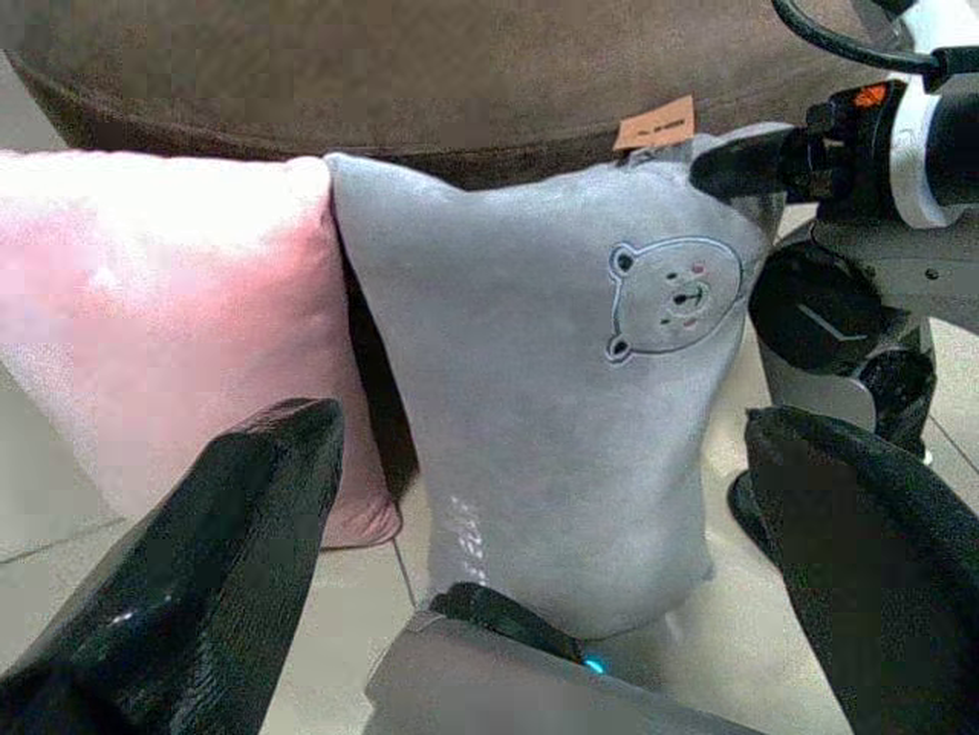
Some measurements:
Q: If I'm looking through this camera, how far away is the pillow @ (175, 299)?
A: Its depth is about 13.7 in.
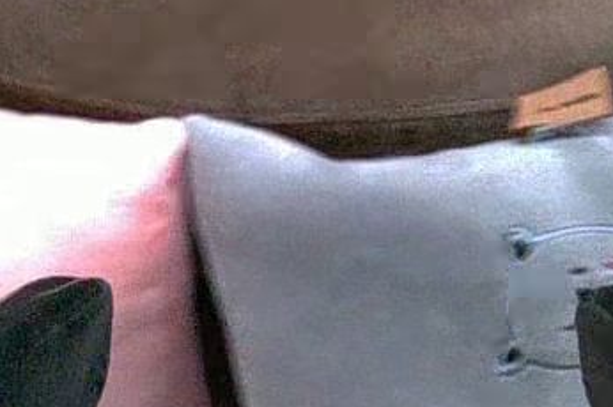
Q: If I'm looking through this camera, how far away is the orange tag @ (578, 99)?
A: Its depth is about 14.0 in.
